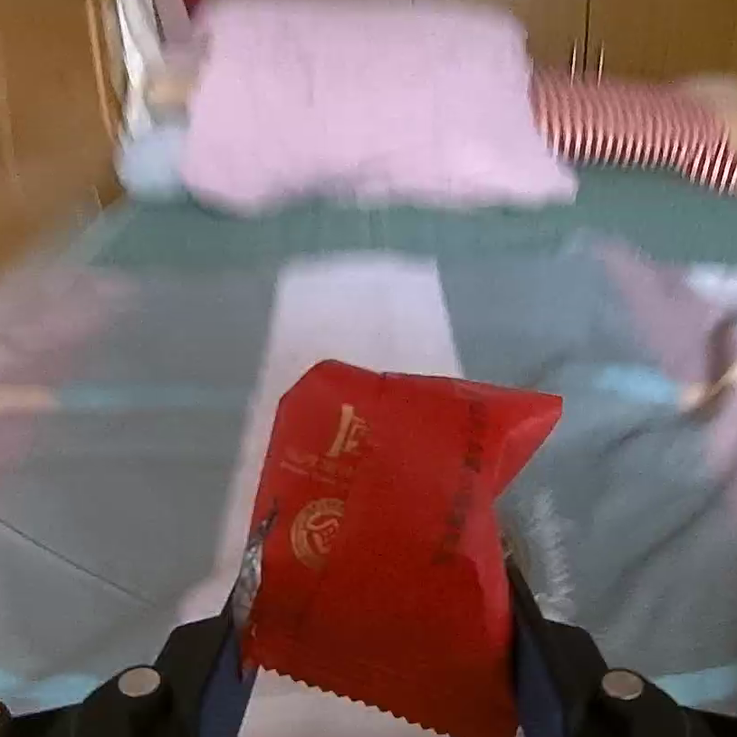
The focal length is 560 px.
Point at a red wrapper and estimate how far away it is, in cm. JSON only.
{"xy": [394, 547], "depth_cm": 9.7}
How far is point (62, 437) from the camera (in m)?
0.31
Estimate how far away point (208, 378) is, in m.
0.35
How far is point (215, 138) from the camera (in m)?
0.56
